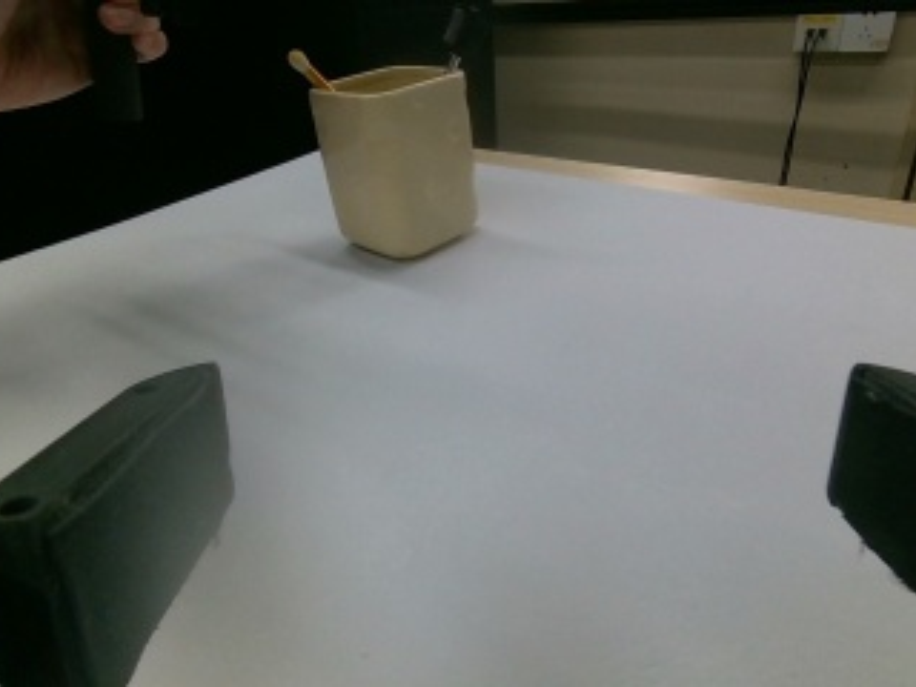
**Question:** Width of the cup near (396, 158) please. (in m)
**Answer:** Approximately 0.098 meters

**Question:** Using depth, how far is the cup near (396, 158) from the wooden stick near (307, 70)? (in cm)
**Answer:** Approximately 8.8 centimeters

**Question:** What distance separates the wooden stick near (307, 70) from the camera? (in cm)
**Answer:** Approximately 39.8 centimeters

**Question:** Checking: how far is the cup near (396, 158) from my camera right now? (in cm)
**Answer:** Approximately 38.0 centimeters

